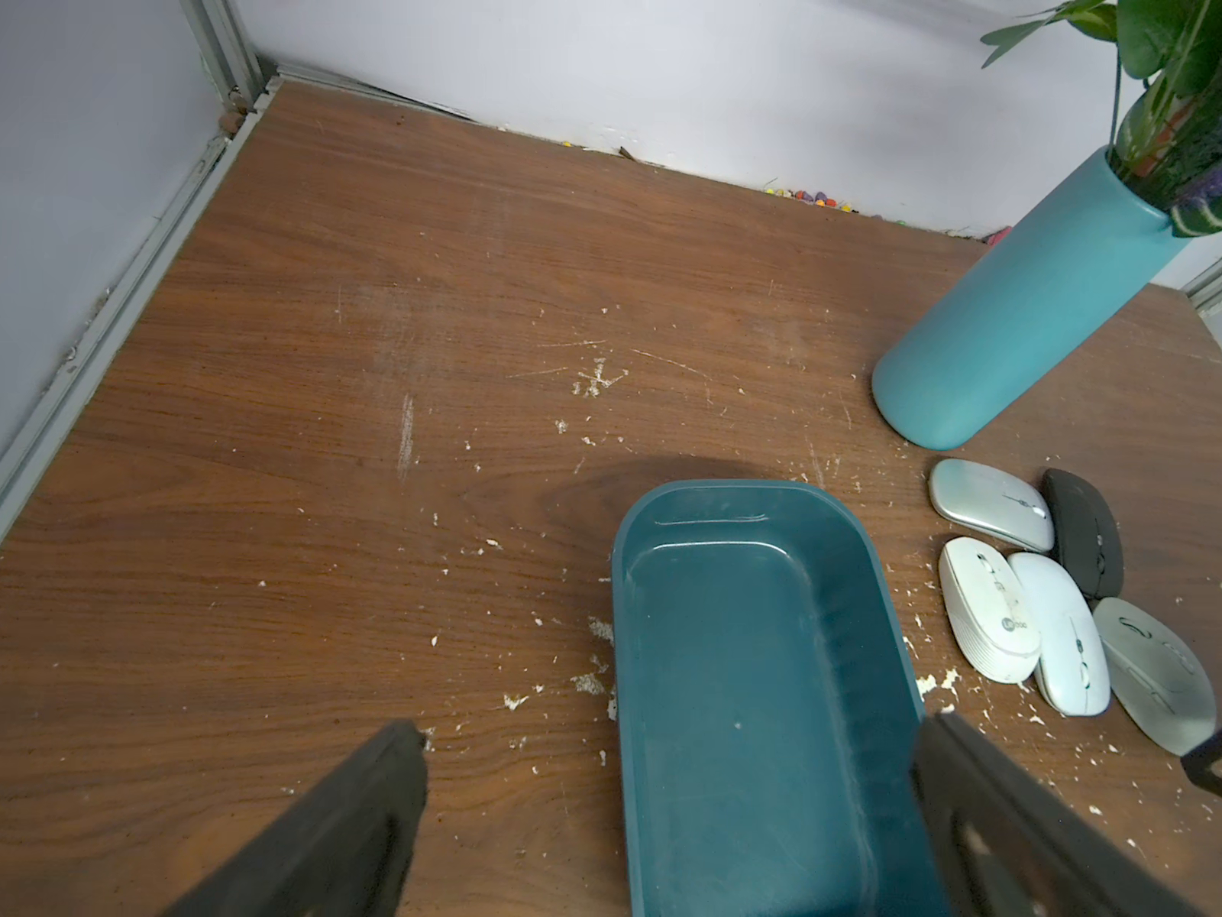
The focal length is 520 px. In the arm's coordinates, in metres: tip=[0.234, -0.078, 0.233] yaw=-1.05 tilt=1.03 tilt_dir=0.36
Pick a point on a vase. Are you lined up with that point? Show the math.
Vase: at (1090, 246)
Spot straight below the gripper: (554, 768)
Offset right in the picture ≈ 0.264 m
Offset up in the picture ≈ 0.241 m
Picture right, in the arm's axes = (cos(yaw), sin(yaw)) = (cos(-1.05), sin(-1.05)) = (0.498, -0.867)
Picture up, in the arm's axes = (-sin(yaw), cos(yaw)) = (0.867, 0.498)
Move = offset right × picture right + offset up × picture up = 0.264 × (0.498, -0.867) + 0.241 × (0.867, 0.498) = (0.340, -0.109) m
Target = tip + move = (0.234, -0.078) + (0.340, -0.109) = (0.574, -0.187) m
Length of the move = √(0.340² + (-0.109)²) = 0.357 m
Lined up (within 0.02 m)? 0.357 ≥ 0.02, so no
